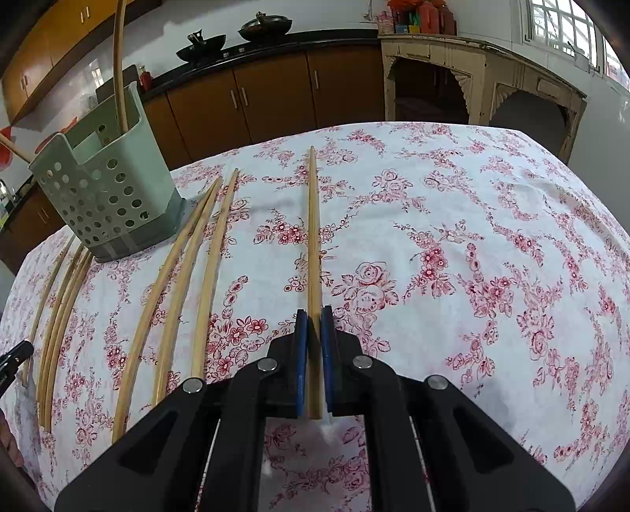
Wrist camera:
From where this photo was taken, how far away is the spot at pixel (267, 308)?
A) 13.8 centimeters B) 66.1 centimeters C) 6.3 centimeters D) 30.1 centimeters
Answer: A
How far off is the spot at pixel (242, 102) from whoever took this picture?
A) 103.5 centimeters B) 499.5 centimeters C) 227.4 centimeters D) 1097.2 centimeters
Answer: A
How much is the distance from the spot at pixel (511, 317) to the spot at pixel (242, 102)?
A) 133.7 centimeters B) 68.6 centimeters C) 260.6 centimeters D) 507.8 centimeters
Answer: A
